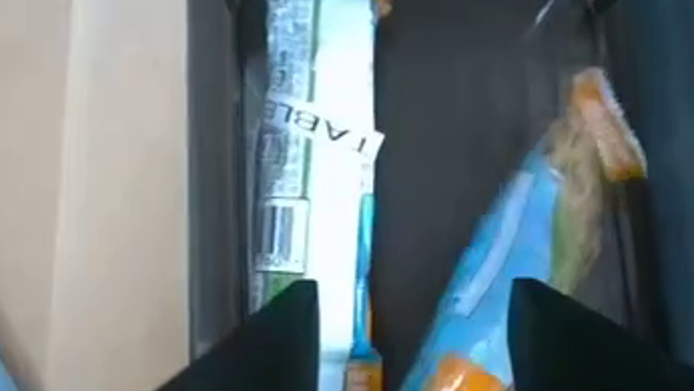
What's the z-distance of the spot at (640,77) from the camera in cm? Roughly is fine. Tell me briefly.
Approximately 20 centimetres.
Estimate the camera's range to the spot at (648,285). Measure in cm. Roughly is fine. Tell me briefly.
Estimated at 20 centimetres.
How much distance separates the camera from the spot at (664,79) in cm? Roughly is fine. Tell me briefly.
Close to 19 centimetres.
